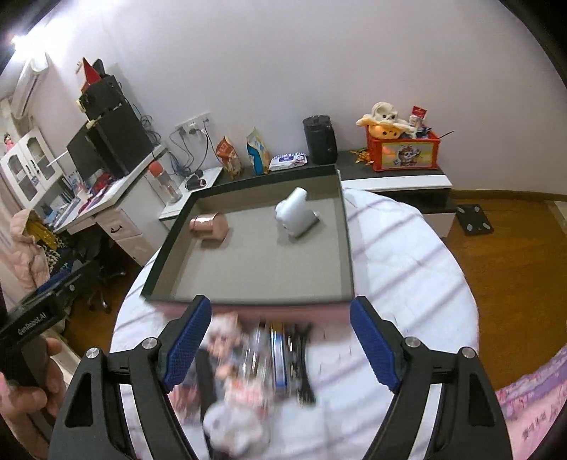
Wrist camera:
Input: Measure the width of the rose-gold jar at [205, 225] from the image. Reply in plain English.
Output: That'd be about 4.2 cm.
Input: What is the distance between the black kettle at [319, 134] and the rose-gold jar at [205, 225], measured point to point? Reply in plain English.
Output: About 76.2 cm.
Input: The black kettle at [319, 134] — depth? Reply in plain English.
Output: Its depth is about 87.8 cm.
